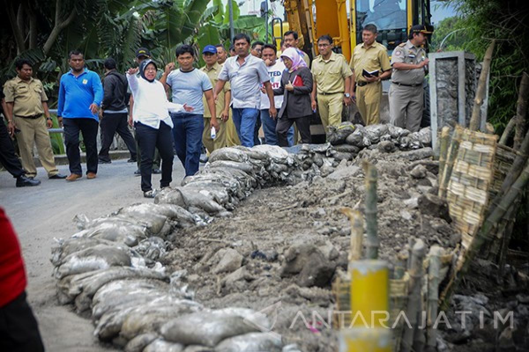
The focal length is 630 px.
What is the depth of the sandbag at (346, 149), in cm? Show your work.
Endpoints: (333, 147), (359, 149)
Real size: about 39.8 cm
Size in pixels = sqrt((359 - 333)^2 + (149 - 147)^2) = 26 px
Distance = focal length * real size / size in pixels = 630 * 39.8 / 26 = 964.4 cm
